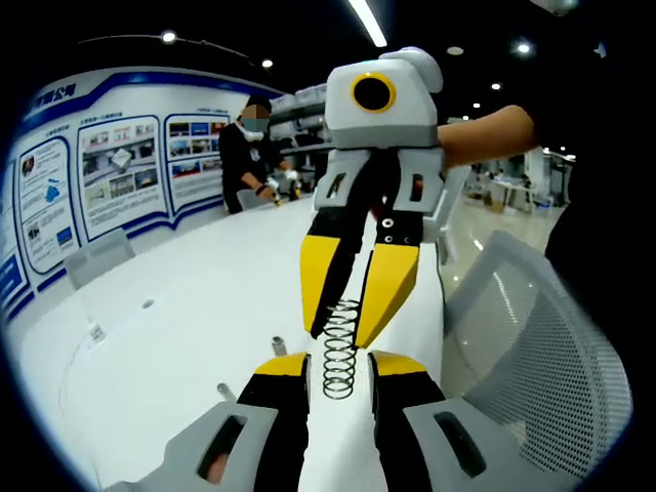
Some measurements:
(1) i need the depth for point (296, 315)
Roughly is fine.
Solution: 14 inches
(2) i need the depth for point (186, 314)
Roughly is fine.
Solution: 14 inches
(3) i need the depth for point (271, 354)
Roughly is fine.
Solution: 11 inches
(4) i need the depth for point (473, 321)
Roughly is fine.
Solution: 10 inches
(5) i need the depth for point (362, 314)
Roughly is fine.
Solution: 3 inches
